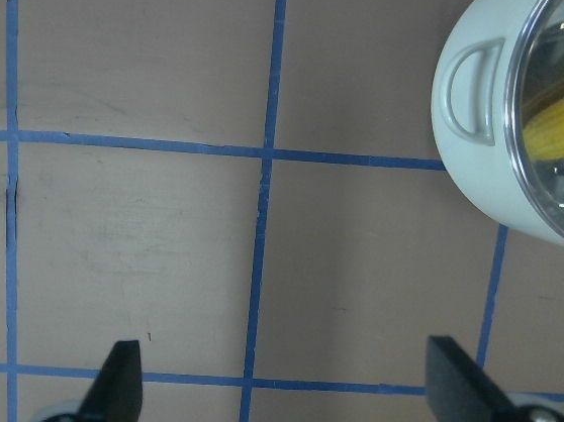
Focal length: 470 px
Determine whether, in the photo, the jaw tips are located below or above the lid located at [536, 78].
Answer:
below
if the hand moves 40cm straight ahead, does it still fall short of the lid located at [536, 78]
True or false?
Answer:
false
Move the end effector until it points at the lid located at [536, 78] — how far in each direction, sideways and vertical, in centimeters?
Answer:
24.3cm right and 12.1cm up
